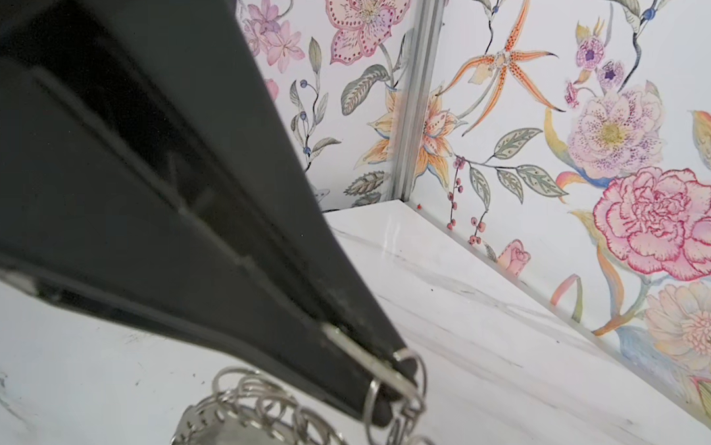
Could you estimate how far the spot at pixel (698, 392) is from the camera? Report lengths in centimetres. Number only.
50.0

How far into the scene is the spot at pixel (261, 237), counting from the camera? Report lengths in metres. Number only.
0.076

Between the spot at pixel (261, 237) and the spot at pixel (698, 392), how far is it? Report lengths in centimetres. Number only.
63.2

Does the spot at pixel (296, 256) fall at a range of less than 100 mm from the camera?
yep

